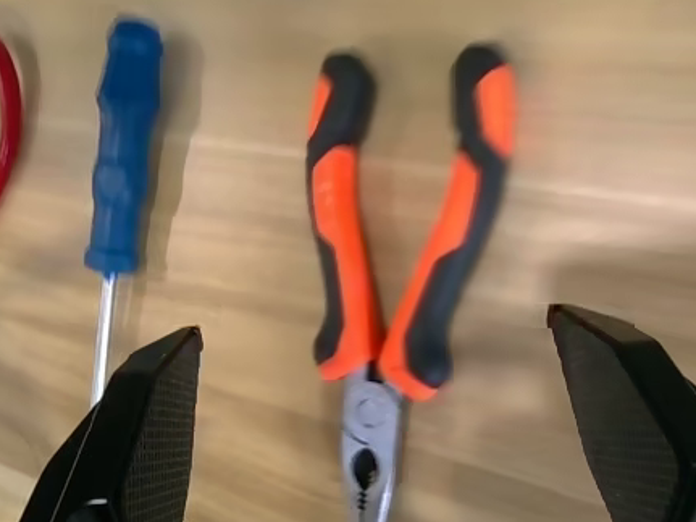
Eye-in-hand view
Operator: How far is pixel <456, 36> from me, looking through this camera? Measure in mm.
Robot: 200 millimetres.
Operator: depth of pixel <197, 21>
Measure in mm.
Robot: 240 millimetres.
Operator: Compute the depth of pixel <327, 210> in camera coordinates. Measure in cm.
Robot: 19.1 centimetres.
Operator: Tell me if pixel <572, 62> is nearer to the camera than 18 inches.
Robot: Yes.
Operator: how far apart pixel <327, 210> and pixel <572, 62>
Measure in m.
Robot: 0.083 metres.
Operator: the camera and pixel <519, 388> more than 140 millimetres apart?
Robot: Yes.
